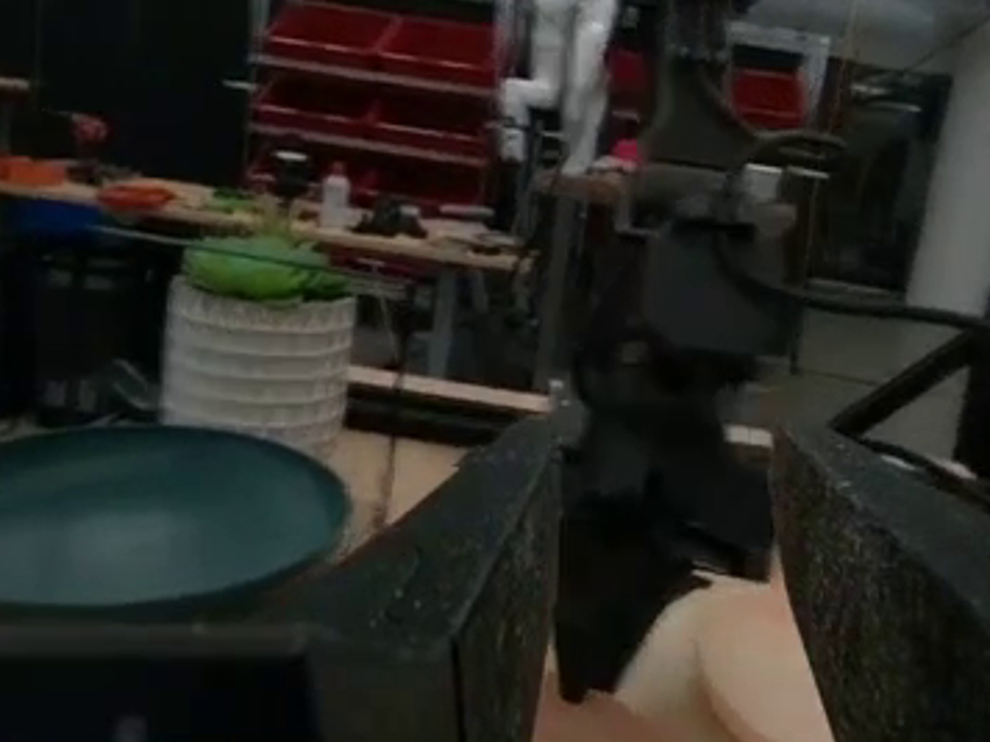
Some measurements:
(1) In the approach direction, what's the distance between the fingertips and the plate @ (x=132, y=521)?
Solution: about 29.1 centimetres
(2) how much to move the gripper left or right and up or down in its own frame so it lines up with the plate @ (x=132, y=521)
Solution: left by 24.7 centimetres, down by 20.0 centimetres
